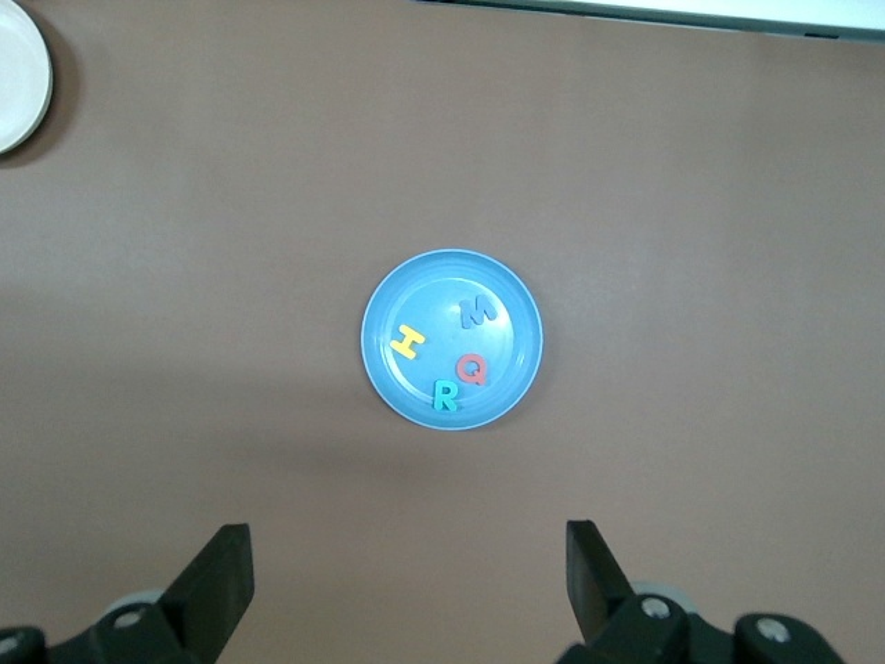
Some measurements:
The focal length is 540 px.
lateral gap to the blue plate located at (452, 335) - Right: 2.3 centimetres.
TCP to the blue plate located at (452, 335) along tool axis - 44.1 centimetres.
